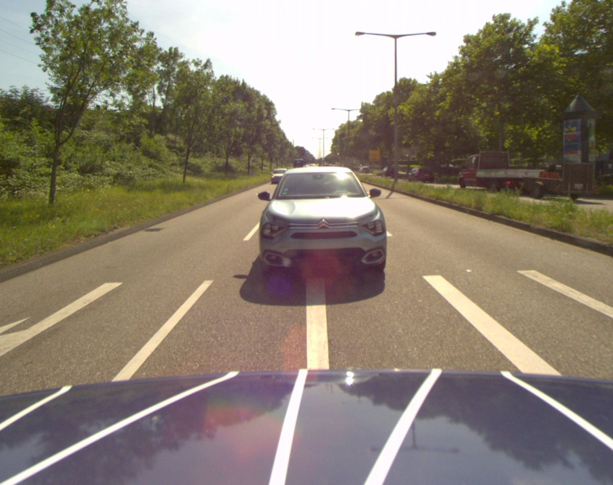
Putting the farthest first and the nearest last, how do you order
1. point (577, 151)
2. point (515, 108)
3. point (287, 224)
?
point (515, 108), point (577, 151), point (287, 224)

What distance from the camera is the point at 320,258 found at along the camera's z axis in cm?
494

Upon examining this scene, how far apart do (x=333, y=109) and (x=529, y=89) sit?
1393 inches

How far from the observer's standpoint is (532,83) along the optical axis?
25.2 metres

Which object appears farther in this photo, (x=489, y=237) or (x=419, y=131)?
(x=419, y=131)

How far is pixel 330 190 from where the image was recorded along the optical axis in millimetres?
7133

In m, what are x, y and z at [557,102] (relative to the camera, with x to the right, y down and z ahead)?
(19.29, -10.74, 28.93)

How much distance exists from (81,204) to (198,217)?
4170 mm

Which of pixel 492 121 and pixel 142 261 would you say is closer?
pixel 142 261

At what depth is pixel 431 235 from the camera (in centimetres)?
914

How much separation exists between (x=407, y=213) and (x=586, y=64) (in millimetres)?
23986

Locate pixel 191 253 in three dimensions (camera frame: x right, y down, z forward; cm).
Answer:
(-233, 18, 814)

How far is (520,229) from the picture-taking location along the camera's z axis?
345 inches

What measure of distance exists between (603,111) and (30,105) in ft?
114

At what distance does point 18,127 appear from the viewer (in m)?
19.7

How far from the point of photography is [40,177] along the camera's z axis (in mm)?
15980

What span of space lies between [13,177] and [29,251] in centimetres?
1078

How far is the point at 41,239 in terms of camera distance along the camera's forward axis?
859 cm

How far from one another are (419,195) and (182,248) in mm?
11522

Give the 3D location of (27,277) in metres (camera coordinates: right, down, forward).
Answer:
(-4.38, 0.51, 6.35)

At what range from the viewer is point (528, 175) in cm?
1913

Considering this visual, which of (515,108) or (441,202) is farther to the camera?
(515,108)

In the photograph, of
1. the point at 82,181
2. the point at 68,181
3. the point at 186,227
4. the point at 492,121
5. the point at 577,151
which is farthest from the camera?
the point at 492,121
